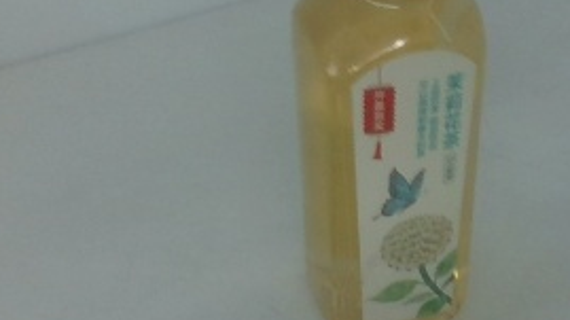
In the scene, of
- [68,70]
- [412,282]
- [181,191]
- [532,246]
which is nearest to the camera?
[412,282]

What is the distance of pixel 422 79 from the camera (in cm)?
30.5

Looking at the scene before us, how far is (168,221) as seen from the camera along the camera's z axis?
461mm

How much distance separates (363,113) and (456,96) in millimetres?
32

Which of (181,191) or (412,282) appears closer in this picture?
(412,282)

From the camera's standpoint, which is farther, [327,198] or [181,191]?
[181,191]

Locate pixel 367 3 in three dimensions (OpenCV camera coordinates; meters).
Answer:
(0.026, -0.048, 0.297)

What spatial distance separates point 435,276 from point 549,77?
0.22 meters

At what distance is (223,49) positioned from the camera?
596 millimetres

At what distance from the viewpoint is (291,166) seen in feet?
1.61

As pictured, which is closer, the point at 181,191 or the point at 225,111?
the point at 181,191

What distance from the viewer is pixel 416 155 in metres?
0.33

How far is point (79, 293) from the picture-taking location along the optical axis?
424 millimetres

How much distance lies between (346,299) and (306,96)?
8.7 cm

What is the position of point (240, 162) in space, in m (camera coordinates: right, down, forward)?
(-0.023, 0.001, 0.496)

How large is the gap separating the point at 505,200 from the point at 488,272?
2.10 inches

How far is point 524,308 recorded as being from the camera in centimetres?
39.5

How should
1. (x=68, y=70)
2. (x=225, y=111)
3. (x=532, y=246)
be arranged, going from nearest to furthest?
(x=532, y=246)
(x=225, y=111)
(x=68, y=70)

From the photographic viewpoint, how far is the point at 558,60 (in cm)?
55.8

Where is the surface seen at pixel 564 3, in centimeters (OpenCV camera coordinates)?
(18.1, -10.2, 61.5)

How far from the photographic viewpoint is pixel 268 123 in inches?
20.65

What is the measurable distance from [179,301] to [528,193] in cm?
17.4

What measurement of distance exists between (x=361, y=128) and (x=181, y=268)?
5.91 inches
